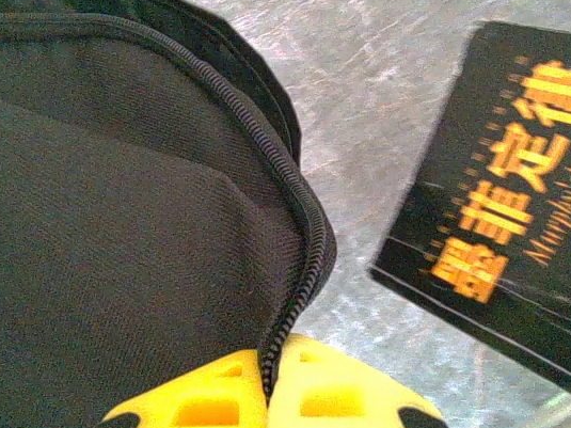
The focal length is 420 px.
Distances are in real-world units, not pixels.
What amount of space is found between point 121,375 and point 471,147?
202mm

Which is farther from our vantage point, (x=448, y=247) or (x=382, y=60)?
(x=382, y=60)

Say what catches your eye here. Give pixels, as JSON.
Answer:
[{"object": "student bag", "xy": [89, 216]}]

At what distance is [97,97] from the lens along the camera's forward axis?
221 millimetres

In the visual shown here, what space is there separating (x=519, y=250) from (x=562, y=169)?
41 mm

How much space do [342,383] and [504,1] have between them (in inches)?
19.32

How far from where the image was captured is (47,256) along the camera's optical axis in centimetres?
19.4

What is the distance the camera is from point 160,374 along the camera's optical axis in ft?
0.634

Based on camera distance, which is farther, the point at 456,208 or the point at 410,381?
the point at 410,381

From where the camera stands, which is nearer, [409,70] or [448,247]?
[448,247]

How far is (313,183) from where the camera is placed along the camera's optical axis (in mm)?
347

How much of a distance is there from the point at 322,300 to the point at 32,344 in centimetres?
20.9

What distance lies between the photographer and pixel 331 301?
34.1 cm

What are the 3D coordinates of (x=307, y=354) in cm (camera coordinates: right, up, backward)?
(0.4, -2.8, -8.3)

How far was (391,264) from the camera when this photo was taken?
238 millimetres

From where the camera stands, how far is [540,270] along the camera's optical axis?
0.196m

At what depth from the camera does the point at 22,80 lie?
221mm

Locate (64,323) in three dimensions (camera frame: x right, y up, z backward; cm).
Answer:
(-10.4, -5.2, -19.2)
